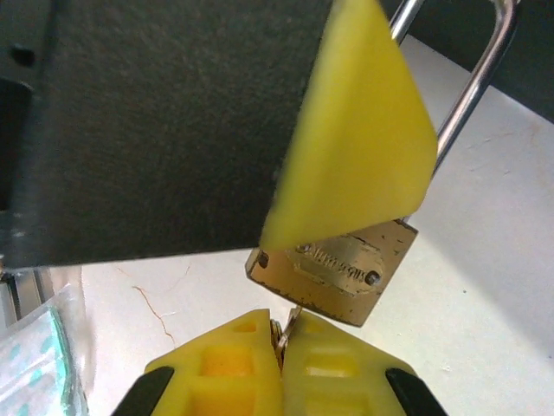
Question: Which one is closer to the lens, point 434,390 or point 139,102, in this image?
Answer: I'd say point 139,102.

Question: Does point 492,112 lie beyond 7.2 cm of the camera? Return a boolean.
Answer: True

Question: Need to know how much deeper point 447,74 is than point 228,373. (in cm)
Answer: It's 4.9 cm farther away.

Question: Tell me the distance from the camera to point 36,342. (in cm)
Answer: 20.9 cm, roughly.

Question: Distance of point 40,326 from the lens in cm?
Answer: Roughly 21.2 cm from the viewpoint.

Question: Taking depth into account, what's the distance between point 139,102 and point 40,326 in cm?
Answer: Approximately 23.8 cm.

Question: Estimate the real-world distance between point 228,373 and point 447,74. (in cm)
Answer: Best guess: 12.3 cm.

